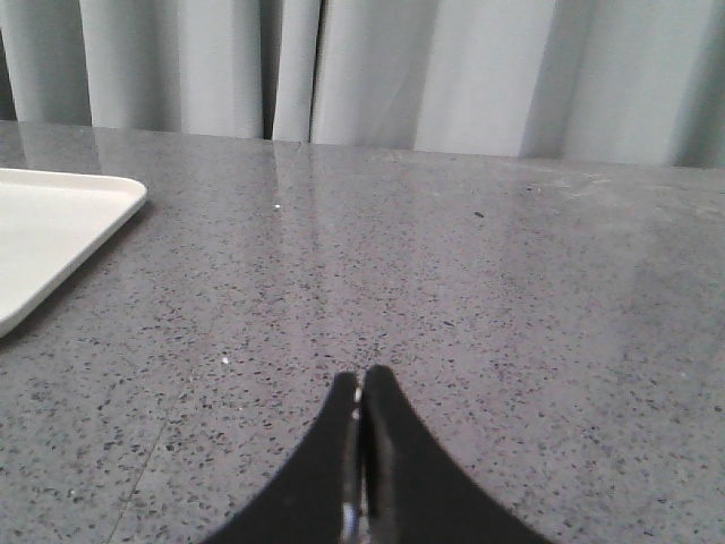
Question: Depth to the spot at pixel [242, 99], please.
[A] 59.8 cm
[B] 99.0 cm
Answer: A

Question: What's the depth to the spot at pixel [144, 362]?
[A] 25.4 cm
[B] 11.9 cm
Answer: A

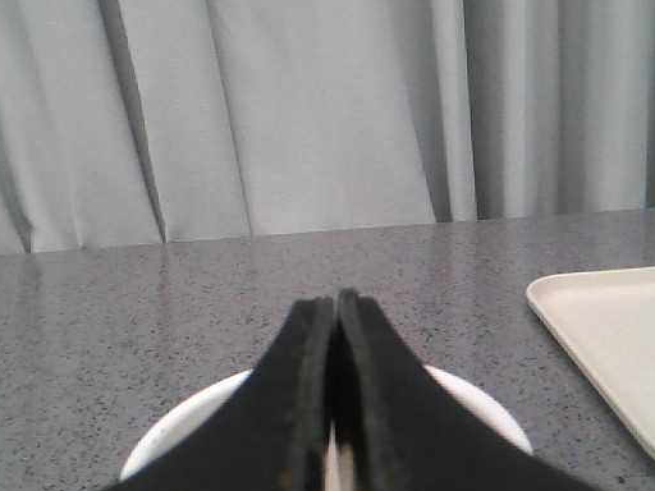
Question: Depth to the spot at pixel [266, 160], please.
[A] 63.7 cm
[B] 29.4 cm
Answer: A

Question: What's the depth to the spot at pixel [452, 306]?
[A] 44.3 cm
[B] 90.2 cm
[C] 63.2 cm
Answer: A

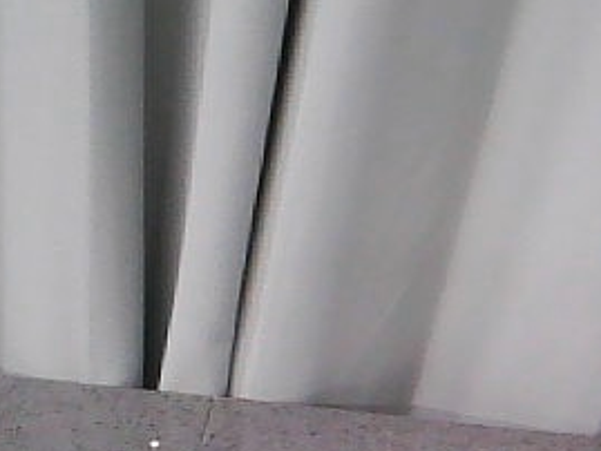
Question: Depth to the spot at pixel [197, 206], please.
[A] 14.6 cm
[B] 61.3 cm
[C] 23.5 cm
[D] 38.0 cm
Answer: B

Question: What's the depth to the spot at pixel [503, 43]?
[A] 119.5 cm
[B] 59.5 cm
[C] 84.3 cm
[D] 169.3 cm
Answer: B

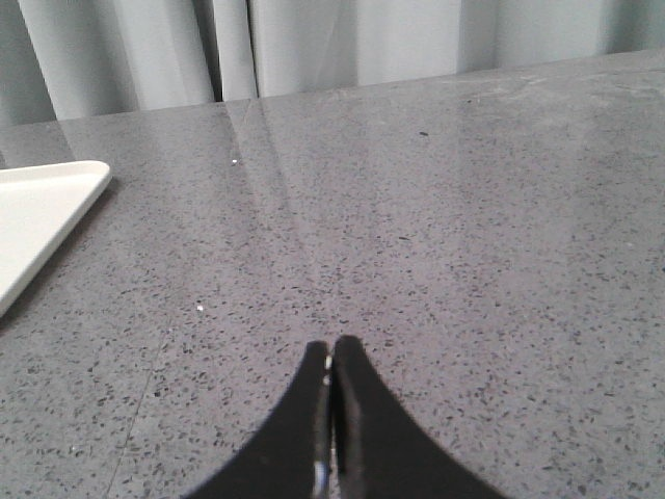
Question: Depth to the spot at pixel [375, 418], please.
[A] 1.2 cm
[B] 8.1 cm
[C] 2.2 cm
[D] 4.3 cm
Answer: B

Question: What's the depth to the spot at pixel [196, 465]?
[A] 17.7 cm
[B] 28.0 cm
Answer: A

